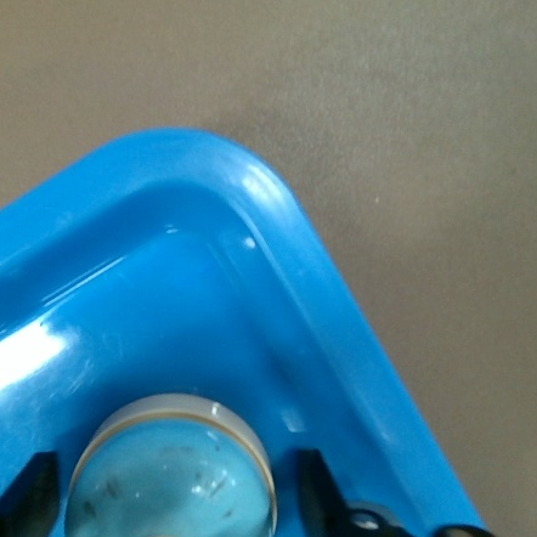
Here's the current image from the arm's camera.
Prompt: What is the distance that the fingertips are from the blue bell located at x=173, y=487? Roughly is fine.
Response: ~5 centimetres

